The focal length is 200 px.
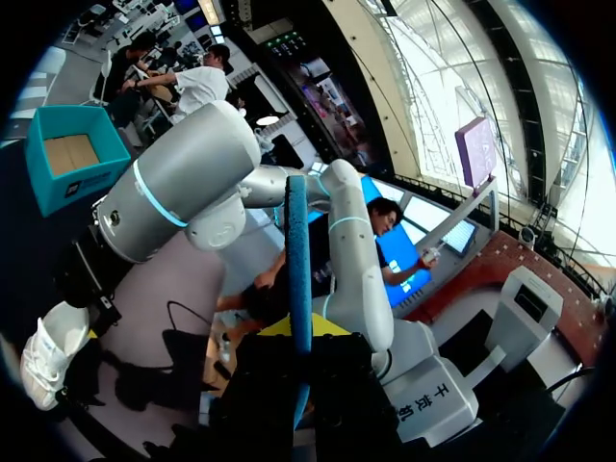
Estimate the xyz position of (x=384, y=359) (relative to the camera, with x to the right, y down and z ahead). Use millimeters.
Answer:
(191, 303, 406)

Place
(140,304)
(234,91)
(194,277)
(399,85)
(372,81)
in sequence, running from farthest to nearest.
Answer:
(234,91)
(372,81)
(399,85)
(194,277)
(140,304)

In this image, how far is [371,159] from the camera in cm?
652.8

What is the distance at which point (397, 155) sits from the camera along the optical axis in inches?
217.97

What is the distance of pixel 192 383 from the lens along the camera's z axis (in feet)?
1.284

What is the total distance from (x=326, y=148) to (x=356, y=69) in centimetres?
317.0

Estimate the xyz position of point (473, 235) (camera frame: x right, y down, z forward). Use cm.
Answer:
(226.7, -0.5, 209.0)

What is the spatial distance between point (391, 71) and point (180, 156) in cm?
571.8

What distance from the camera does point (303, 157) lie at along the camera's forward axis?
7.126 m

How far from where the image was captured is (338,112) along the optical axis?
19.268 ft

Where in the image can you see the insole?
(298, 250)

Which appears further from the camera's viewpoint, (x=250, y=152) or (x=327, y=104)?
(x=327, y=104)

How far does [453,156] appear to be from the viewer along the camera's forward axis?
347.3 cm

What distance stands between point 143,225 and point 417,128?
574.2 cm

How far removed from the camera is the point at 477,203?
5.151 ft

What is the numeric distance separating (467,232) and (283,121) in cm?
658.7

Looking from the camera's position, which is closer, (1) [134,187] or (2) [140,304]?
(1) [134,187]

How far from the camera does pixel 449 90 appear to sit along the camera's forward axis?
250.0cm
